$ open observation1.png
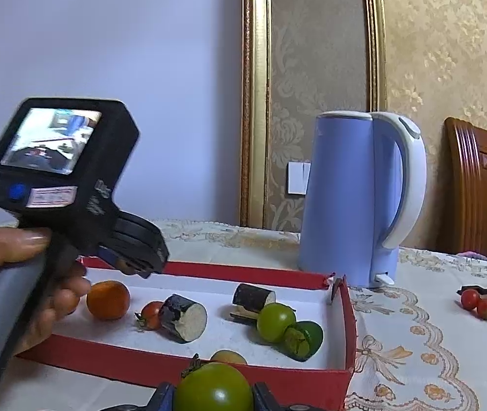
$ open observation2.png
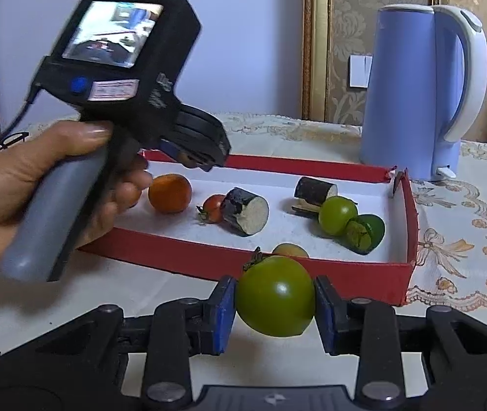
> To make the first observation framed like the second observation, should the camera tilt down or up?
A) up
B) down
B
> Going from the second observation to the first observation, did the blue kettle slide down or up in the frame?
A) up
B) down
B
